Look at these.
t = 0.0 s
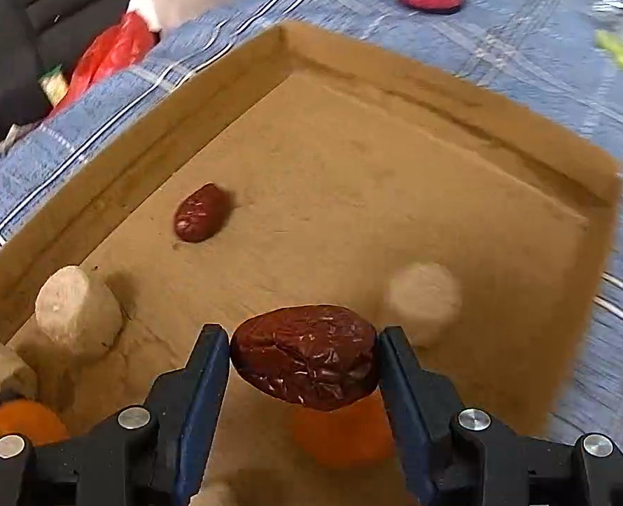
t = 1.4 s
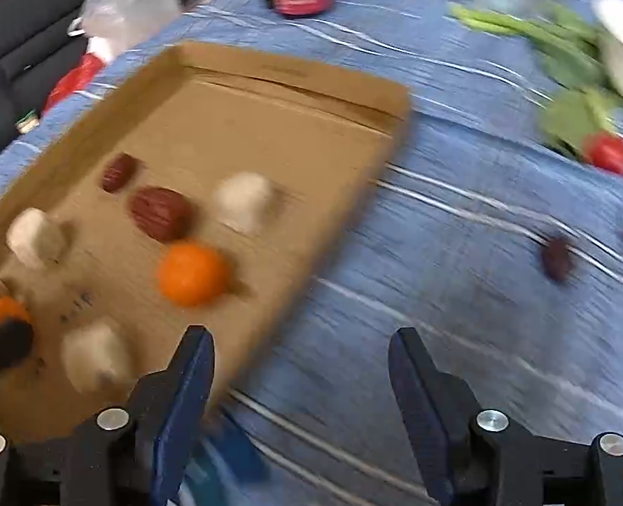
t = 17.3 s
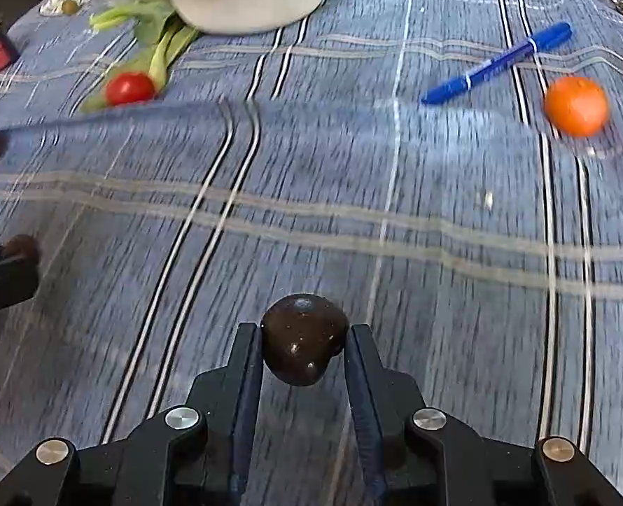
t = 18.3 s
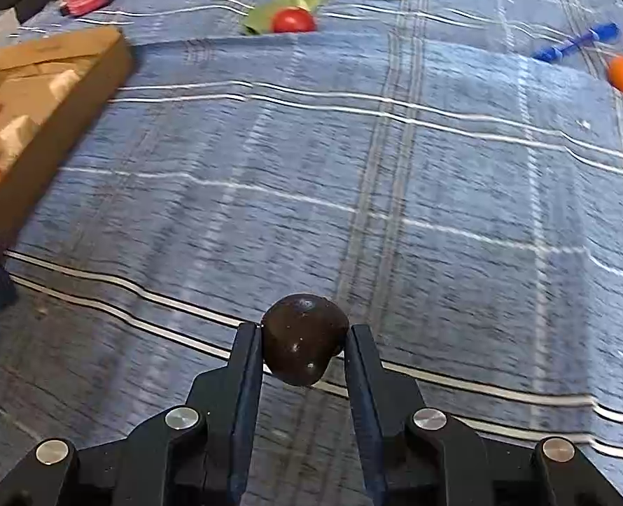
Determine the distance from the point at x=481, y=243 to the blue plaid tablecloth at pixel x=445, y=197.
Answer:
31 millimetres.
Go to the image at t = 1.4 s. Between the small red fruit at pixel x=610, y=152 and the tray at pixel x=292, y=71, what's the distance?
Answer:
212 millimetres.
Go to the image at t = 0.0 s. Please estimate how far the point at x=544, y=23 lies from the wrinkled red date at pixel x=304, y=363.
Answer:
328 millimetres.
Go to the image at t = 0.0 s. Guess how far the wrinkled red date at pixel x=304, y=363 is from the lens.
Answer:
105 millimetres.
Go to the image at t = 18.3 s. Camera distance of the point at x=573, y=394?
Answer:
142 millimetres.
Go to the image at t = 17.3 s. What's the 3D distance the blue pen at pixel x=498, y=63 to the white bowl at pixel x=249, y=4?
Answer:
156 millimetres.
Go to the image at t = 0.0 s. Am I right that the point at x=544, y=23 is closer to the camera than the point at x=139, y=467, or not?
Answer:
No.
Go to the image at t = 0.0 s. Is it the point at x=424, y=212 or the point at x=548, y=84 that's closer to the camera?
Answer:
The point at x=424, y=212.
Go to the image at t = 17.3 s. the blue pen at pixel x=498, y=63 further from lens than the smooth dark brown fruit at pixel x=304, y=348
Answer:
Yes.
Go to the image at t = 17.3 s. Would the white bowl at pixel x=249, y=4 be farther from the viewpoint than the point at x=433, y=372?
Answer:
Yes.
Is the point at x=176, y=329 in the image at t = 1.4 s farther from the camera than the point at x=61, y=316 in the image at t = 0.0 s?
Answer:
Yes.
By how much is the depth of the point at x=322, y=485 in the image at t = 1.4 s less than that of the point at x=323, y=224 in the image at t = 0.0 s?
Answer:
32 millimetres.
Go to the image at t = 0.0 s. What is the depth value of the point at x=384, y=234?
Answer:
187 millimetres.
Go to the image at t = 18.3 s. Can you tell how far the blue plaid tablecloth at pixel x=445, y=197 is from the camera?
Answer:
204 millimetres.
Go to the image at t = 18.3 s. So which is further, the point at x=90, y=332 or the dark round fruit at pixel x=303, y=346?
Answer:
The point at x=90, y=332.
